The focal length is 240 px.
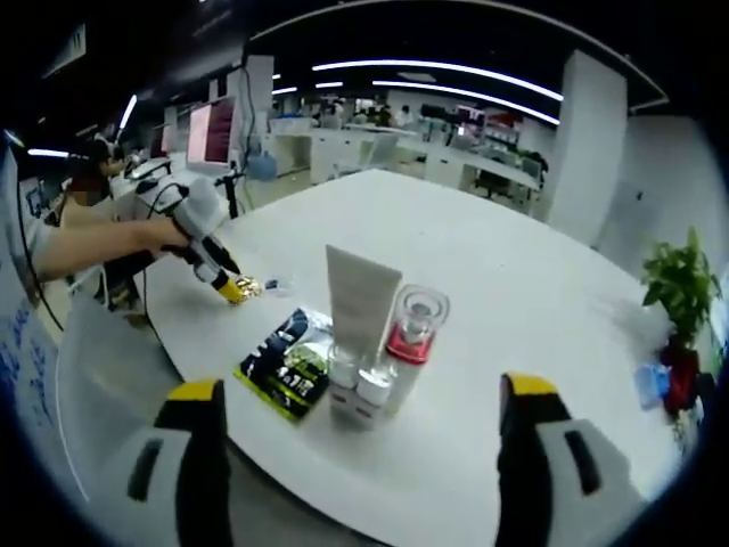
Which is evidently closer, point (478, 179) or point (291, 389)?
point (291, 389)

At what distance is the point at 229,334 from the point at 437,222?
0.611 metres

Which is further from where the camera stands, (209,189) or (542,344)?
(542,344)

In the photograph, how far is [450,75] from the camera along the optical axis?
3.479 m

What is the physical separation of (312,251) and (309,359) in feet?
0.892

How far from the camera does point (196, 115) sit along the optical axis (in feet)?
1.856

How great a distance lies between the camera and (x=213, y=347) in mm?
292

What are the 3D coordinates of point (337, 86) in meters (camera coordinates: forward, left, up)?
(4.193, 0.550, 4.218)

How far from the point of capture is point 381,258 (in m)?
0.505

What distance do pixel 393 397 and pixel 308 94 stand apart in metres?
6.017

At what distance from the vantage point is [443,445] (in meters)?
0.209

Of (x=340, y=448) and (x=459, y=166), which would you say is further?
(x=459, y=166)

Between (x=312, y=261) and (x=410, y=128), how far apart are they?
4.907 metres

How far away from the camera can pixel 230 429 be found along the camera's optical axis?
0.666ft

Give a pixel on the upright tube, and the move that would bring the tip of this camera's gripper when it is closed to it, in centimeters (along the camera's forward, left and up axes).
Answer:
[359,302], offset (5.3, 1.3, 3.3)

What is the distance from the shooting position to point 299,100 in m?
4.372

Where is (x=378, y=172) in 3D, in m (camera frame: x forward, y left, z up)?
(1.130, -0.084, 0.502)

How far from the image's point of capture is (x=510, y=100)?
3.251 metres
